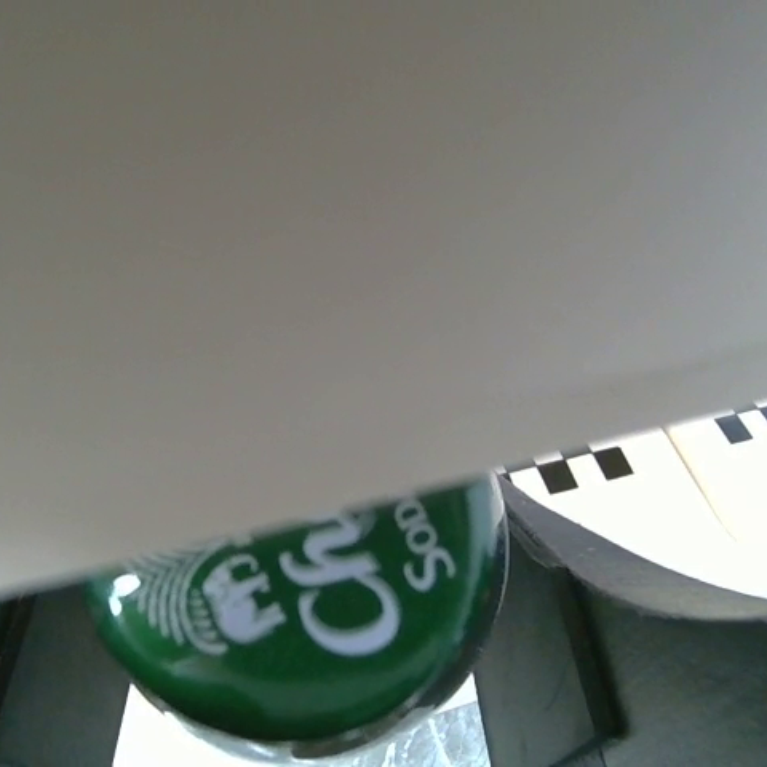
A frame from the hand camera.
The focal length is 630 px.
fingertips → the green bottle at (307, 639) (millimetres) = 70
